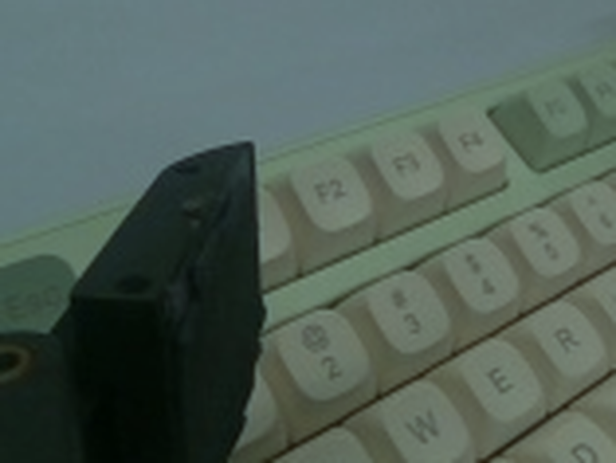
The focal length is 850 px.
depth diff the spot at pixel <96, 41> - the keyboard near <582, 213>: 5.0 centimetres.
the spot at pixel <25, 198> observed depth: 19.3 centimetres.
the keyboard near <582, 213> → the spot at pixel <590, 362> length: 3.5 centimetres.
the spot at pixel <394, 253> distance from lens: 16.7 centimetres.
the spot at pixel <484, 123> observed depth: 18.3 centimetres.
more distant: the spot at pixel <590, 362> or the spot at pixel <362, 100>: The spot at pixel <362, 100>.
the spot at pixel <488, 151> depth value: 18.0 centimetres.
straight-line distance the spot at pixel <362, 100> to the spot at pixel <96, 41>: 7.3 centimetres.
